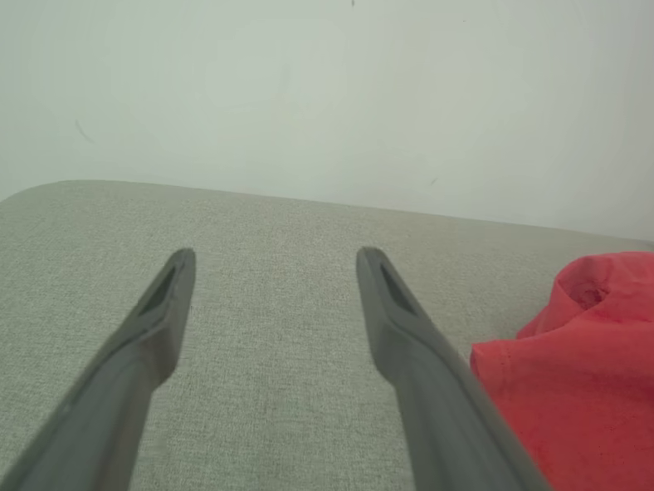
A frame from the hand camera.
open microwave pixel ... not in view
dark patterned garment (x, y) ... not visible
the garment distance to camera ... 23.6 cm
